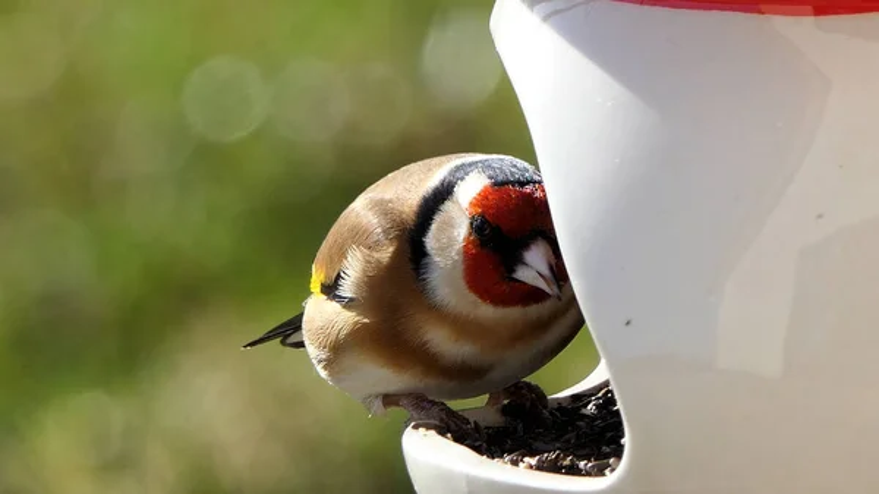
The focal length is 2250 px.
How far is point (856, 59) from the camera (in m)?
0.346
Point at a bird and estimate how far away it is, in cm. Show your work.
Pixel: (437, 290)
Edge pixels: (317, 370), (548, 214)
Size in the image = √((548 − 317)² + (370 − 214)²) = 279 px
Actual size ≈ 6.0 cm
Depth = focal length × actual size ÷ size in the image = 2250 × 6.0 ÷ 279 = 48.4 cm
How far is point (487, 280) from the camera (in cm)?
48.3
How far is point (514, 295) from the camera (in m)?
0.480
